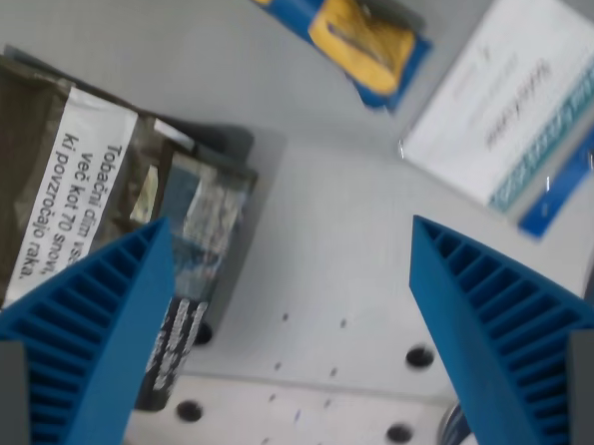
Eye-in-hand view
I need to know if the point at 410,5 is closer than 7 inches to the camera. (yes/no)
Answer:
No
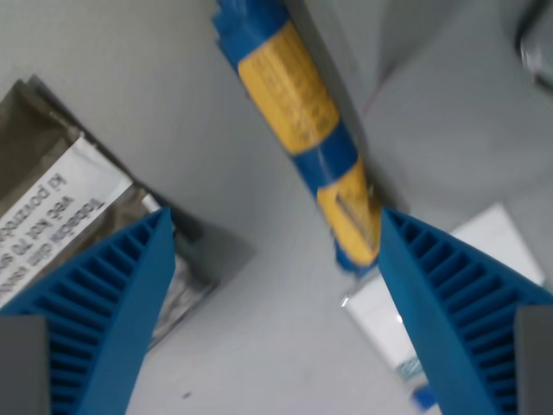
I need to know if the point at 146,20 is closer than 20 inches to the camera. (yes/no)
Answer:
Yes
